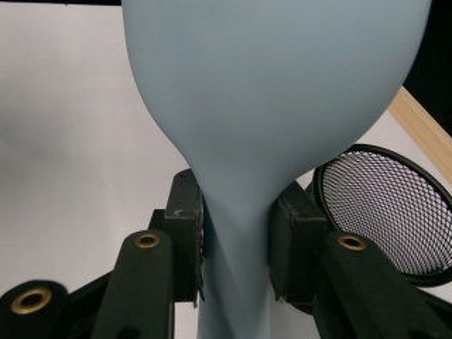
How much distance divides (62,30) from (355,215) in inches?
15.30

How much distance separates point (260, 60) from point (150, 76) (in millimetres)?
25

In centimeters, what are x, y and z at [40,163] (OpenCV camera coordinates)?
(-16.2, -0.6, 25.5)

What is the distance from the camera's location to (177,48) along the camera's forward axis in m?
0.064

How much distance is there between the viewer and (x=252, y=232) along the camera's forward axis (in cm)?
7.9

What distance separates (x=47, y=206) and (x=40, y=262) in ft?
0.148

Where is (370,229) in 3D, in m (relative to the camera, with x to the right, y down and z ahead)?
(0.103, 0.043, 0.227)

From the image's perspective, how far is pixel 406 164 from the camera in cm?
20.5

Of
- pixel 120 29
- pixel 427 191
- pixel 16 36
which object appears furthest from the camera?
pixel 120 29

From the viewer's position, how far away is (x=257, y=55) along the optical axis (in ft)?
0.205

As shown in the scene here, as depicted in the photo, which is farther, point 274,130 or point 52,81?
point 52,81

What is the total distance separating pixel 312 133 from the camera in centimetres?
7.0

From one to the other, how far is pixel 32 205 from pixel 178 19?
231mm

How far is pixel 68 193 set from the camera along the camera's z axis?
24.5 cm

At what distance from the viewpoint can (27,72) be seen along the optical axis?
1.028 ft

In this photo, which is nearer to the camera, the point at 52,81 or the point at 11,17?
the point at 52,81

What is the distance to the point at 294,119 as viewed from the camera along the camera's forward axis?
6.8 cm
